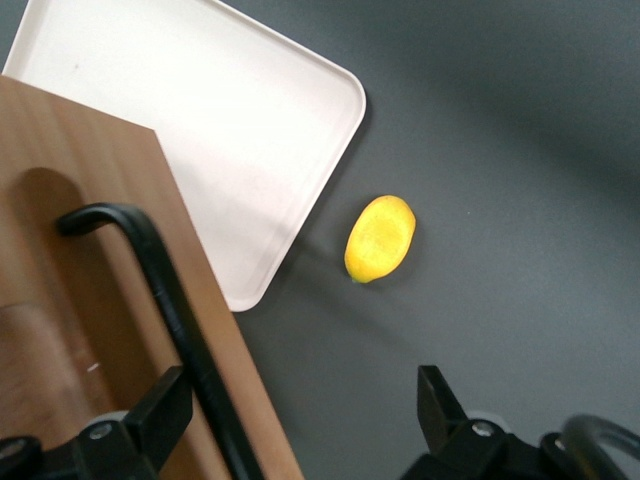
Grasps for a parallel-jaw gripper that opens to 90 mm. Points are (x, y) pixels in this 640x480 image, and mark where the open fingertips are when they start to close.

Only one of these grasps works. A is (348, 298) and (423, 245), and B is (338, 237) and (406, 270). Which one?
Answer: B

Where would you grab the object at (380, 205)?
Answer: [[344, 225], [414, 255]]

